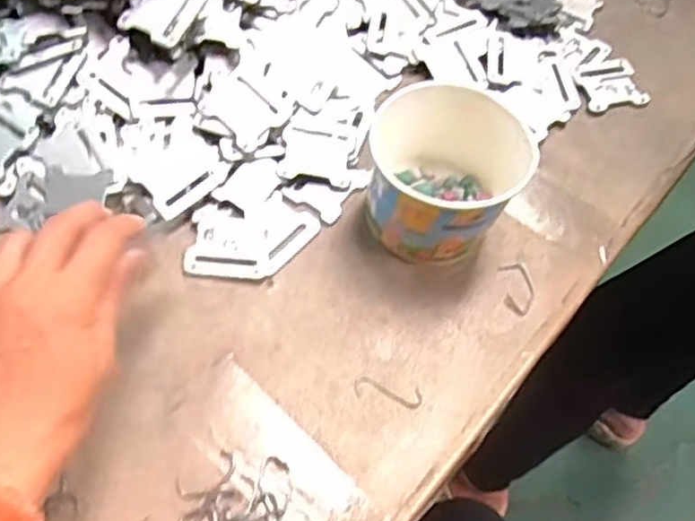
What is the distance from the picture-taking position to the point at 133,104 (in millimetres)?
451

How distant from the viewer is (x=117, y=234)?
32.0 centimetres

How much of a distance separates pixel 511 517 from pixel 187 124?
0.956 m

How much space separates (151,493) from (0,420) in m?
0.107

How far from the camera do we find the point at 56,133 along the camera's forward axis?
0.438m

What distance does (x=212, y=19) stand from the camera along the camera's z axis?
0.456m

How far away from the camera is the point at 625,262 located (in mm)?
743

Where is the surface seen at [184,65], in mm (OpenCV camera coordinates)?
(-112, -134, 465)

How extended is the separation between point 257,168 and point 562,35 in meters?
0.277

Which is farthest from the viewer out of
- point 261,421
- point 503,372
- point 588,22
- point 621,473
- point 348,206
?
point 621,473

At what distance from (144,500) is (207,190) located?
7.59 inches

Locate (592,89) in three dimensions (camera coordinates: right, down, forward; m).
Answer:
(0.182, -0.128, 0.529)

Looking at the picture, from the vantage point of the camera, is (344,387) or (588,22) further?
(588,22)

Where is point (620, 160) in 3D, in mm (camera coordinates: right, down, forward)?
(192, -71, 501)

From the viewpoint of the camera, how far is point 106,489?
34.7cm

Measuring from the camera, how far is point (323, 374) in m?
0.393

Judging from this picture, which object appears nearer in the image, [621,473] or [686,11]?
[686,11]

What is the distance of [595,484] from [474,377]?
0.898 m

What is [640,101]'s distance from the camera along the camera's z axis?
53.1 centimetres

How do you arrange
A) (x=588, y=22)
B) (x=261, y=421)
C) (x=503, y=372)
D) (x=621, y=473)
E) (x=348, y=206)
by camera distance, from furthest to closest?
(x=621, y=473) → (x=588, y=22) → (x=348, y=206) → (x=503, y=372) → (x=261, y=421)

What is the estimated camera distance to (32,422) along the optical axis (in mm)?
268

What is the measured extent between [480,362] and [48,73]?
334 millimetres

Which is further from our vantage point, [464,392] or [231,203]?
[231,203]
